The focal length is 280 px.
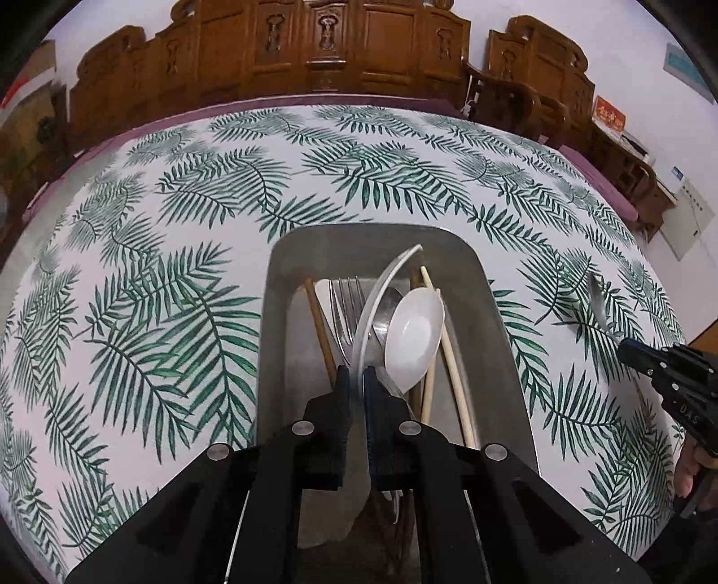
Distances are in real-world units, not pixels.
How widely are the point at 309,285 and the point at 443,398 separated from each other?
0.119m

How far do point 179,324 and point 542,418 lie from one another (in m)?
0.277

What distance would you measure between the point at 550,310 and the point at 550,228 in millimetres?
146

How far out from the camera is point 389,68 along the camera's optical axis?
81.3 cm

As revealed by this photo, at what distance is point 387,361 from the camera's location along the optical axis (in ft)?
0.522

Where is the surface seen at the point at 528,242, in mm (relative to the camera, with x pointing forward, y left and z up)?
(258, -188, 69)

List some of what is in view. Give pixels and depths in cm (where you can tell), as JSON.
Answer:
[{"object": "fork", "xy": [346, 326], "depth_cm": 18.0}, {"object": "white plastic spoon", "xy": [382, 288]}, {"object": "white ceramic spoon", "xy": [413, 335], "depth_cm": 16.4}, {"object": "grey metal tray", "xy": [287, 279], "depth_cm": 17.4}]

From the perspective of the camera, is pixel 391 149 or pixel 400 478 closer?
pixel 400 478

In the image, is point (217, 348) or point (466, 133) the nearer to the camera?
point (217, 348)

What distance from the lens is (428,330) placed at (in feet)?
0.540

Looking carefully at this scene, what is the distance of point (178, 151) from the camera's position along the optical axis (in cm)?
33.7

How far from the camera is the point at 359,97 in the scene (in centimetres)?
83.8

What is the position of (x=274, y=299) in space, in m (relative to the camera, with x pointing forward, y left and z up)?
(0.149, 0.047, 0.003)

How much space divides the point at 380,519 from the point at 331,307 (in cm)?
13.8

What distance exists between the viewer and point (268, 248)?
22.1cm

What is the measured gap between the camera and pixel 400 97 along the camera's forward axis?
34.60 inches

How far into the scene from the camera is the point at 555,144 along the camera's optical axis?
56.7 cm

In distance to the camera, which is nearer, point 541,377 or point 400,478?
point 400,478
